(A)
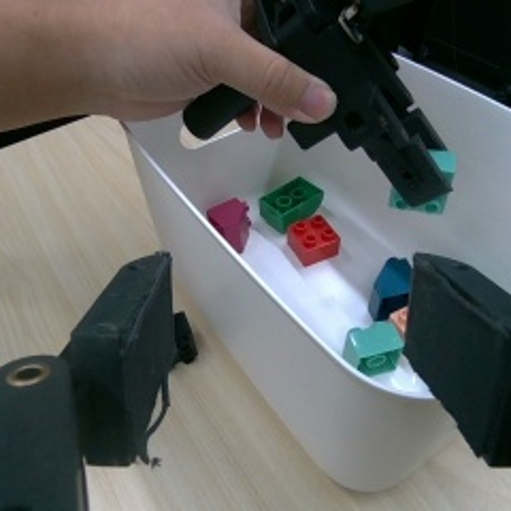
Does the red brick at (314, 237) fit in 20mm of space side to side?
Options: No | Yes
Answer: No
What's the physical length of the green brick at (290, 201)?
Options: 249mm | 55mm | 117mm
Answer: 55mm
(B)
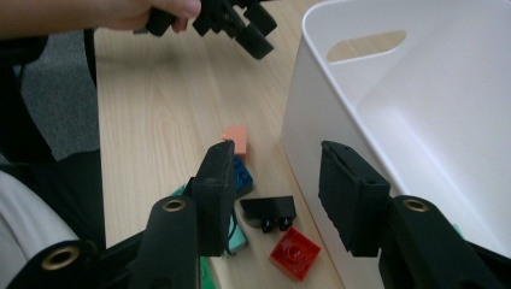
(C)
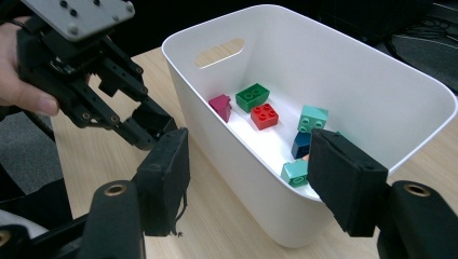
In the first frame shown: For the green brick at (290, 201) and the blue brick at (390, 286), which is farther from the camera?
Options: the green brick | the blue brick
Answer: the green brick
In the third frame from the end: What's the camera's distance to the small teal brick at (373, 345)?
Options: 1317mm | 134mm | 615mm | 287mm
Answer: 287mm
